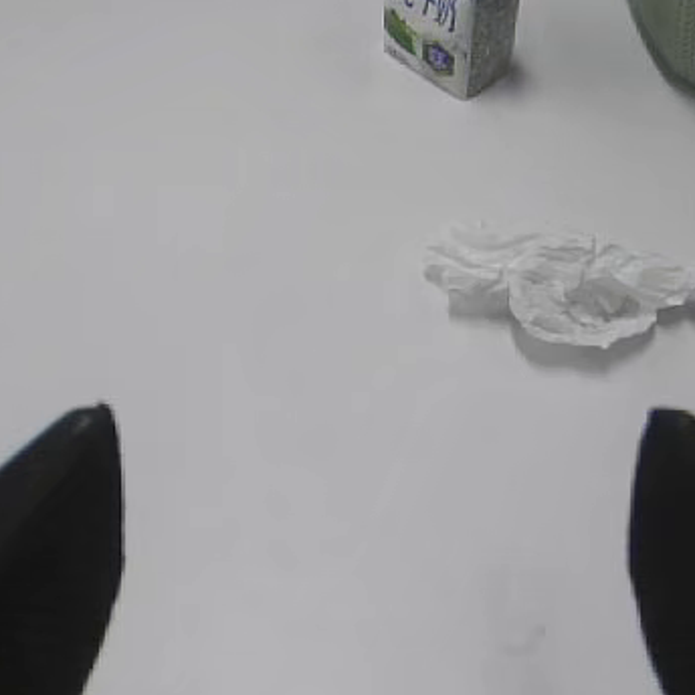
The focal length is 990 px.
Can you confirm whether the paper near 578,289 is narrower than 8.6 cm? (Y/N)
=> Y
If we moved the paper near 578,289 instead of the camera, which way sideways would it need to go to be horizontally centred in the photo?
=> left
